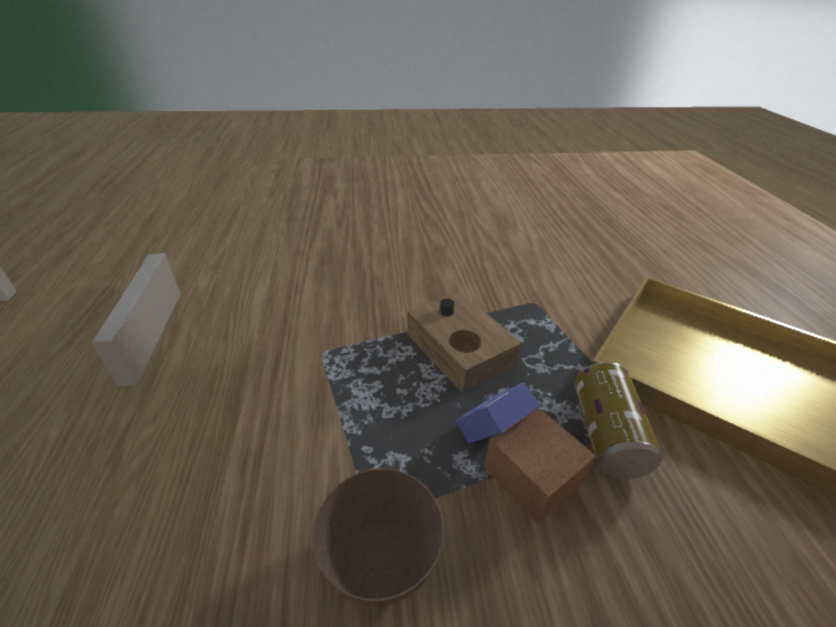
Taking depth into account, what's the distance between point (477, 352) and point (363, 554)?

0.27 m.

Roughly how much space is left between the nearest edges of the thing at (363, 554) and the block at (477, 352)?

0.17 m.

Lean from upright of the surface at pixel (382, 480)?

11°.

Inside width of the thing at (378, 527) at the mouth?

0.11 m.

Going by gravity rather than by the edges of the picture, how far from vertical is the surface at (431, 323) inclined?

89°.

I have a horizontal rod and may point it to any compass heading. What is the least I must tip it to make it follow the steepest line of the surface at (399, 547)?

0°.

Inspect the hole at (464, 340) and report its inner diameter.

0.04 m.

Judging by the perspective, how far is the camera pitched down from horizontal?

39°.

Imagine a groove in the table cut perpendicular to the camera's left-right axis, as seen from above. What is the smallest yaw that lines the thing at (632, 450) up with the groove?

3°.

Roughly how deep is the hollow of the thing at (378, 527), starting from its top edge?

0.06 m.

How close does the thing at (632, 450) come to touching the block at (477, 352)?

0.08 m.

